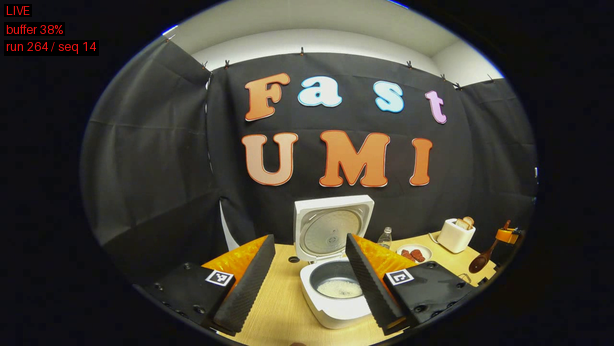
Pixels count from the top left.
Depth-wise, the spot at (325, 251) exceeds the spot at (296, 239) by 56 mm.
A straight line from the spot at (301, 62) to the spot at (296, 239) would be 952 mm long.
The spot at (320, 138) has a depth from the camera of 701 mm.
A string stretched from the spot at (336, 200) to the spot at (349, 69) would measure 797 mm.
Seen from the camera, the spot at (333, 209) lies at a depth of 358 mm.
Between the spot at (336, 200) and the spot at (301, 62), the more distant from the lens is the spot at (301, 62).
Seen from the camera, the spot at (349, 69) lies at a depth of 636 mm.
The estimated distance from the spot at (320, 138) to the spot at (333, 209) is 451 mm.
